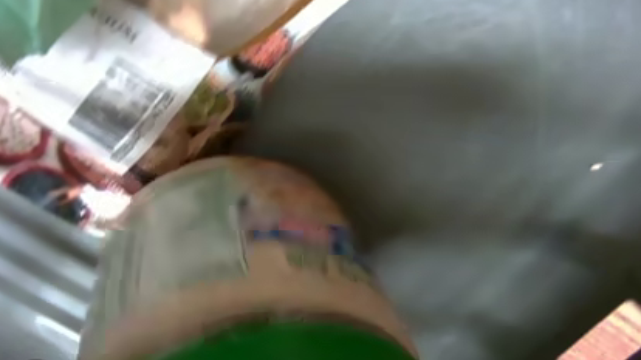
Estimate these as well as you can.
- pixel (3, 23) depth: 76 mm
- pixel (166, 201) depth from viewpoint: 110 mm
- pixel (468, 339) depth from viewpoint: 157 mm
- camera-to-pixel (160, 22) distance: 98 mm
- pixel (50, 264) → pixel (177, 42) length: 96 mm
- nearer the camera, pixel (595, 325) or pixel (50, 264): pixel (595, 325)
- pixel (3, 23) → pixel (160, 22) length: 29 mm
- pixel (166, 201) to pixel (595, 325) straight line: 115 mm
